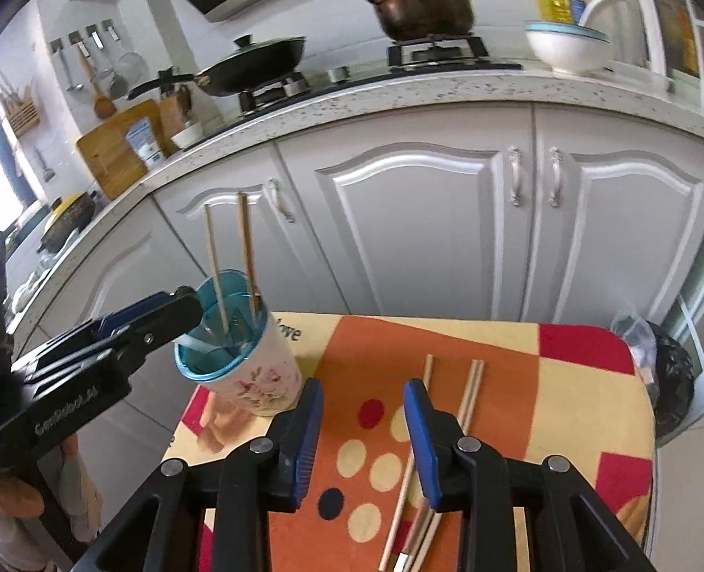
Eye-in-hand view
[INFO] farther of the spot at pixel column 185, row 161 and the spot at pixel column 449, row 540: The spot at pixel column 185, row 161.
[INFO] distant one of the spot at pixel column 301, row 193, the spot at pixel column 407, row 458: The spot at pixel column 301, row 193.
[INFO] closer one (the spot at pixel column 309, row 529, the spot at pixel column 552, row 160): The spot at pixel column 309, row 529.
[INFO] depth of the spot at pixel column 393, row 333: 0.376 meters.
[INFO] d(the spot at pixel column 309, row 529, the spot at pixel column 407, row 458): 0.125 meters.
